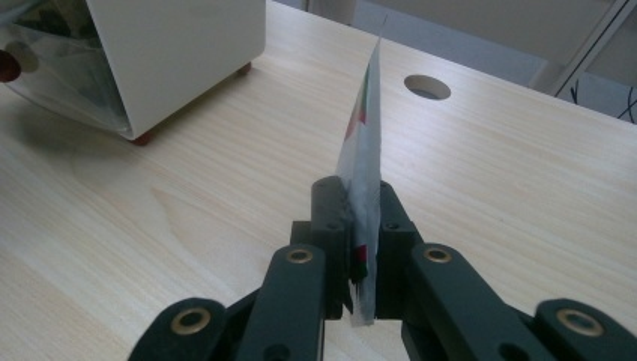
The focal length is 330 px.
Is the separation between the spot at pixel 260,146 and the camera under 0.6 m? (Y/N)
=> Y
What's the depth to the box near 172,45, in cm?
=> 20.2 cm
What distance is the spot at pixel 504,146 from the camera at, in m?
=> 0.284 m
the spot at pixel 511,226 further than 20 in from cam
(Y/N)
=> N
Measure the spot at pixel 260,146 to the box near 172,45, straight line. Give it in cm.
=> 8.6 cm
